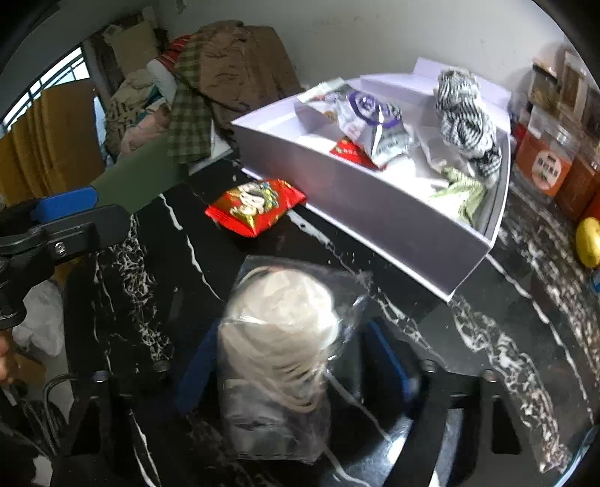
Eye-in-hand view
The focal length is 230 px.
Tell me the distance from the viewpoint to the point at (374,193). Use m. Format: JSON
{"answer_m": 0.123}
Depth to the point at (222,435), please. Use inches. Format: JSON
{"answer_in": 3.8}
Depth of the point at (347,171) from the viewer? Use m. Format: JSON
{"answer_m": 0.128}
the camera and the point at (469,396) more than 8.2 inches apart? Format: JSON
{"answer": false}
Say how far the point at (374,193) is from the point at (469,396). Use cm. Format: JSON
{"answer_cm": 13.8}
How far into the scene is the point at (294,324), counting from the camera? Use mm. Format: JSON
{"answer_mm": 111}
